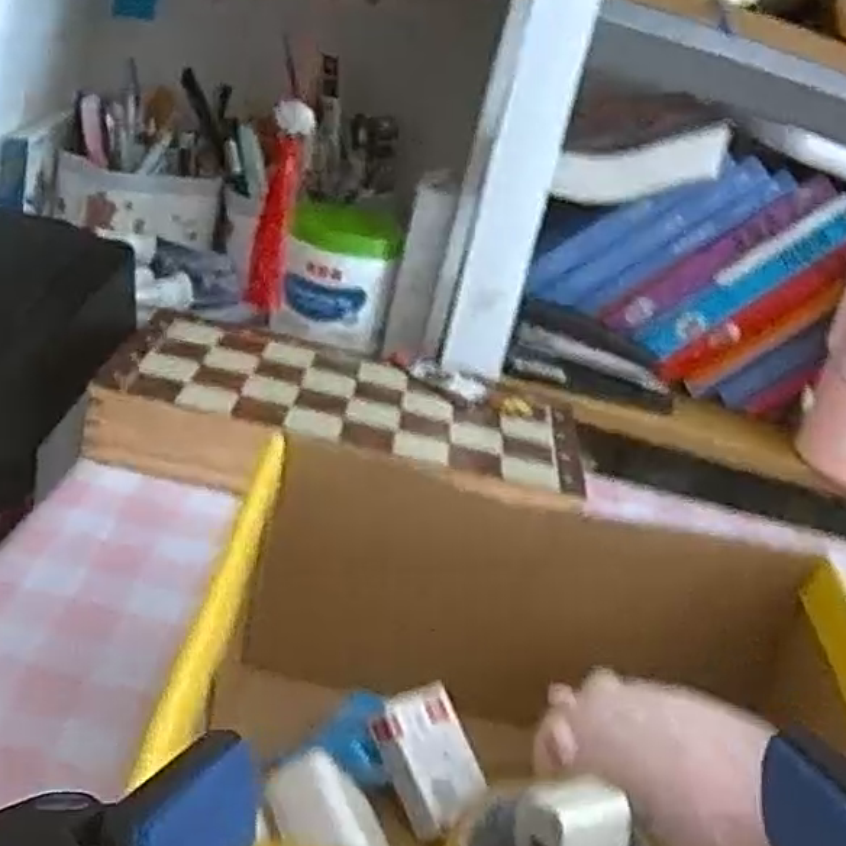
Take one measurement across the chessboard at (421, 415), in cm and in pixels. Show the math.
True size ≈ 28.0 cm
Edges: (133, 347), (578, 452)
Apparent size = √((578 − 133)² + (452 − 347)²) = 457 px
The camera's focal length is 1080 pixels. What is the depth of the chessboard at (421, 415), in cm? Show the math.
Distance = focal length × true size / apparent size = 1080 × 28.0 / 457 = 66.2 cm
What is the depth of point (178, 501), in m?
0.574
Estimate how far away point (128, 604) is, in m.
0.481
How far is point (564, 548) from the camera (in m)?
0.440
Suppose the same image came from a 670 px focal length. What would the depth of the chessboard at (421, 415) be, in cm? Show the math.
Distance = focal length × true size / apparent size = 670 × 28.0 / 457 = 41.1 cm
